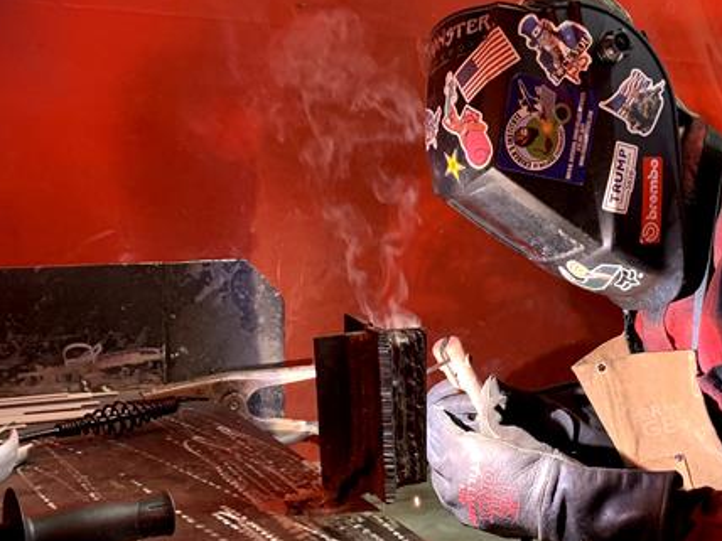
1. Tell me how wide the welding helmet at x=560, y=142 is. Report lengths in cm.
27
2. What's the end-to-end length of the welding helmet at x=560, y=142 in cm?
38
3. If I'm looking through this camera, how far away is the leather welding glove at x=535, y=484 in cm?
138
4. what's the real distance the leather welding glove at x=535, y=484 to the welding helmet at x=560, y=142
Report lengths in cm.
36
